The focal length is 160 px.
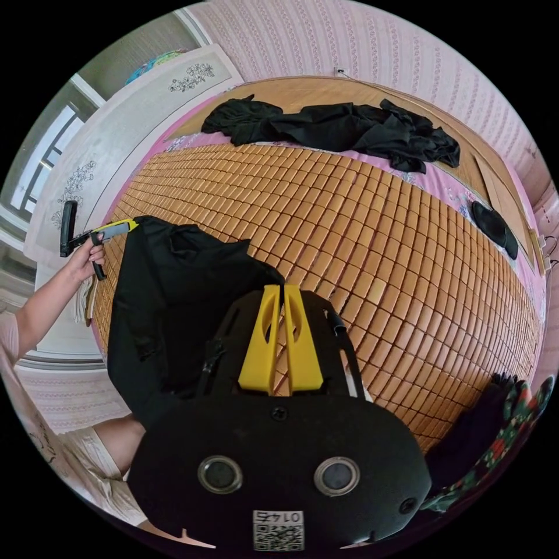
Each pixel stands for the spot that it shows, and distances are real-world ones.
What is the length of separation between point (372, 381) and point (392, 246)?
0.747 feet

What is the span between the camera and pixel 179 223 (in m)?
0.371

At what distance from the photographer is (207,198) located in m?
0.368

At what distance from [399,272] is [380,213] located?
0.120 meters

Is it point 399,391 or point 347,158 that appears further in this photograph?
point 347,158

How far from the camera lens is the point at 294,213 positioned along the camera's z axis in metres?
0.301

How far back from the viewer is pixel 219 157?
406 millimetres

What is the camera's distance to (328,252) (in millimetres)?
268

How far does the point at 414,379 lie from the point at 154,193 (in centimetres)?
92.0

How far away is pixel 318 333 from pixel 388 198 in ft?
1.104

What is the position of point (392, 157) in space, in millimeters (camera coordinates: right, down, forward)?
(273, -312, 267)

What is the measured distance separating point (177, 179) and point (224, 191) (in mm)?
271

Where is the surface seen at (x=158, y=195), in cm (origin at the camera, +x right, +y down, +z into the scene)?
(-45.3, -33.1, 44.8)

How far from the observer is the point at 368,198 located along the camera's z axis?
0.890ft

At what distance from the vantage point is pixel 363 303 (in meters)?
0.239

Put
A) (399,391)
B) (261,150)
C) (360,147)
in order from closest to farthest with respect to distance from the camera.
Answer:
(399,391) < (360,147) < (261,150)

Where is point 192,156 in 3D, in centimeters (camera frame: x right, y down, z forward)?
(-34.0, -49.4, 45.8)

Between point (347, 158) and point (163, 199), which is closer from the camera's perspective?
point (347, 158)

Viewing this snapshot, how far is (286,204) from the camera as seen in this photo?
1.020 feet

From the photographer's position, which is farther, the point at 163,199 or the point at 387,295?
the point at 163,199

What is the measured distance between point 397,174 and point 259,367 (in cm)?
45.2

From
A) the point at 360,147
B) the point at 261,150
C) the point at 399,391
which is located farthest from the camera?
the point at 261,150

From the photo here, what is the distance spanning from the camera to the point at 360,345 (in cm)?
22.6
